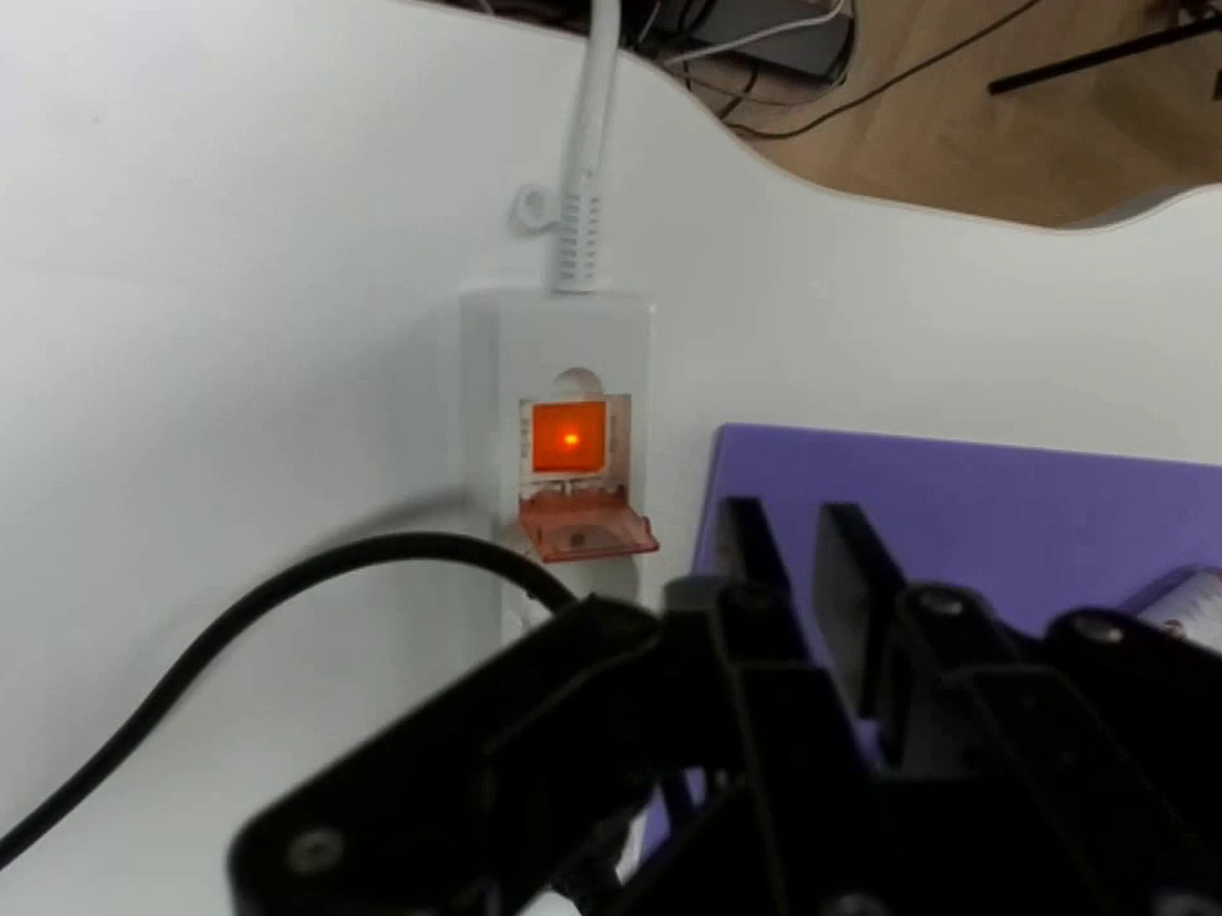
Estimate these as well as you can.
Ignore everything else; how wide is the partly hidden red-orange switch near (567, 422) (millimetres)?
Something like 21mm.
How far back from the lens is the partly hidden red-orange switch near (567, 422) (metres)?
It's 0.266m away.
